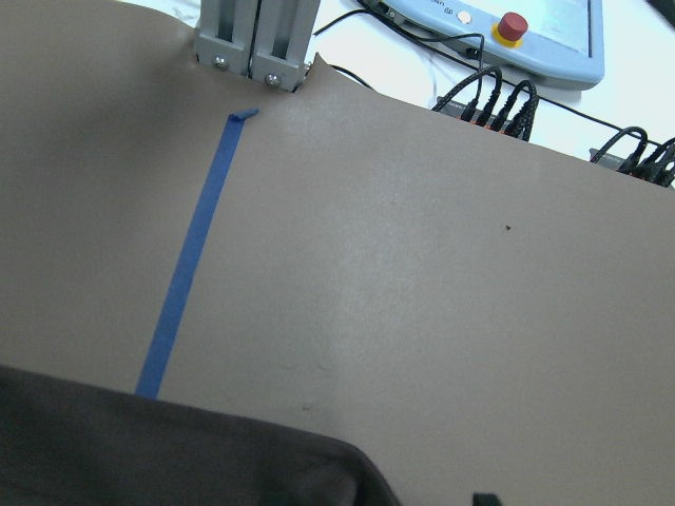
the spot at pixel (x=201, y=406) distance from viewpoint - 22.7cm.
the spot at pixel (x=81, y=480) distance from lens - 20.1cm.
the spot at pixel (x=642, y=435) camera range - 28.5cm.
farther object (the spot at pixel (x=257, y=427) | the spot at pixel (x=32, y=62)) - The spot at pixel (x=32, y=62).
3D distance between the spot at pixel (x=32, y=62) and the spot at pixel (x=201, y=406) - 21.4cm.
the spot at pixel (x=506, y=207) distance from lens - 32.8cm.
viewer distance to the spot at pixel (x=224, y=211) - 26.9cm.
